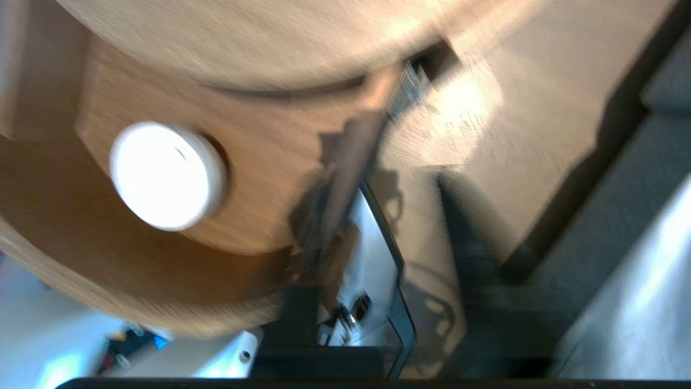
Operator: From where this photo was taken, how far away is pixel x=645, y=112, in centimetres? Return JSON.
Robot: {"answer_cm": 62}
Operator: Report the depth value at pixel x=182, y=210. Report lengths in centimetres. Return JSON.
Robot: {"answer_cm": 27}
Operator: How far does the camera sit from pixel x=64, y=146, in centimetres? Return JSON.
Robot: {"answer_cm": 31}
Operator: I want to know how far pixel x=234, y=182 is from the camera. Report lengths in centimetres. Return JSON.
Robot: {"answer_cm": 31}
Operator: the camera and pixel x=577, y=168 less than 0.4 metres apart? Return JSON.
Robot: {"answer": false}
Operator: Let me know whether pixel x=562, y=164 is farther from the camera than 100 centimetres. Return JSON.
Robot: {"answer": false}
